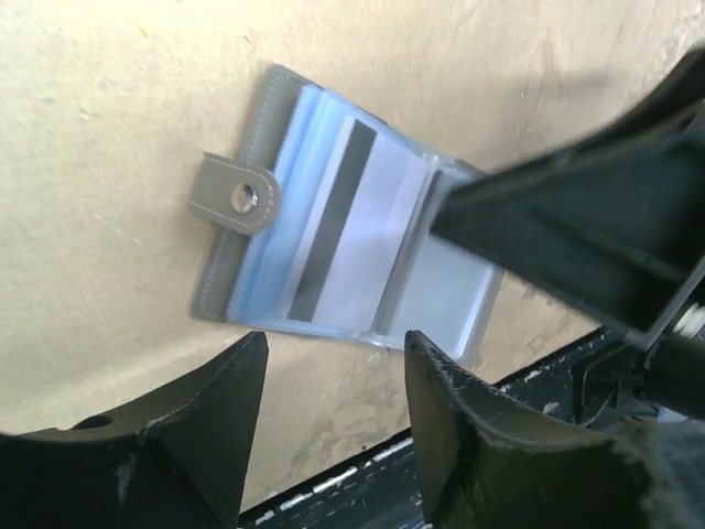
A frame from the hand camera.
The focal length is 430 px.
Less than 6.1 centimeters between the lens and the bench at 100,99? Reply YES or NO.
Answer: NO
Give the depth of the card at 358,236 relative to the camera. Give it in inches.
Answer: ~7.3 inches
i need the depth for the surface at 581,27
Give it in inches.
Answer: ~9.8 inches
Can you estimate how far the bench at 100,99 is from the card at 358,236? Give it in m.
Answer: ~0.106 meters
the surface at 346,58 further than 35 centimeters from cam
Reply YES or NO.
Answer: NO
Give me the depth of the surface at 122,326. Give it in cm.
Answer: ~16.1 centimeters
